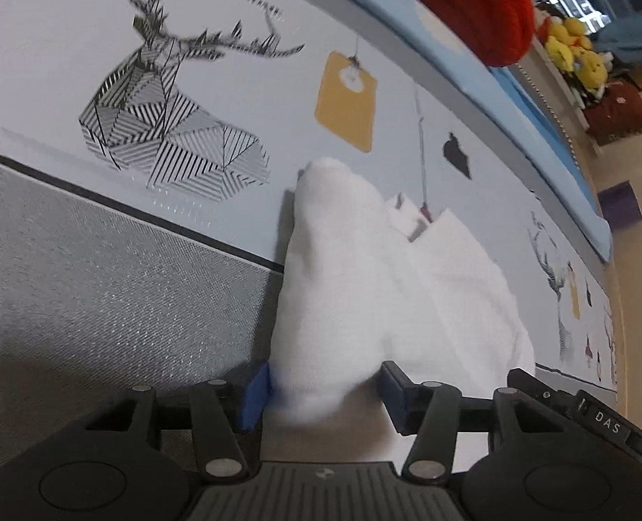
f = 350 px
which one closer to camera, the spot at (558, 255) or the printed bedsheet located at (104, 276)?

The printed bedsheet located at (104, 276) is closer to the camera.

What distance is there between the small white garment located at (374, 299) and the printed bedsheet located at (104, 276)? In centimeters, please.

Roughly 13.1 centimeters.

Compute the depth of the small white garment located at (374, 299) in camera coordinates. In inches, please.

Estimated at 6.6 inches.

